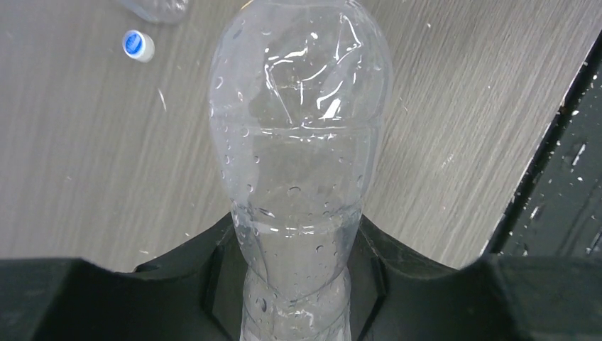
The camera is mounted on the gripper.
Query: how wide is the cap, more than 6 cm? Reply YES or NO.
Result: NO
Query: Length of the straight line joining the wider bottle @ [299, 92] and the cap @ [138, 45]? Give it in centimeters.
Result: 33.4
Query: For the wider bottle @ [299, 92] and the cap, which is farther from the camera?
Result: cap
